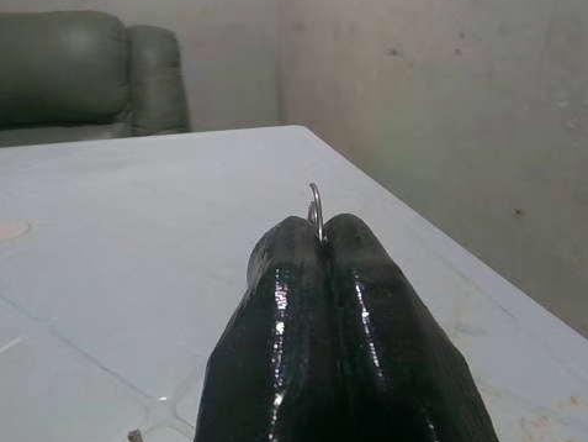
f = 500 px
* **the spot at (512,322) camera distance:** 317 millimetres
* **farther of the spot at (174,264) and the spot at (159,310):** The spot at (174,264)
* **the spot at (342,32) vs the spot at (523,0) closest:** The spot at (523,0)
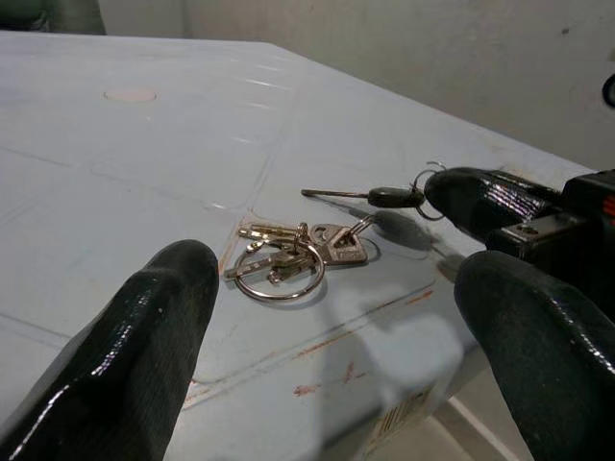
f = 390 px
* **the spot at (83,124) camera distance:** 300 millimetres
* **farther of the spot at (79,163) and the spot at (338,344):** The spot at (79,163)
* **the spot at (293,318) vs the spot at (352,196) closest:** The spot at (293,318)
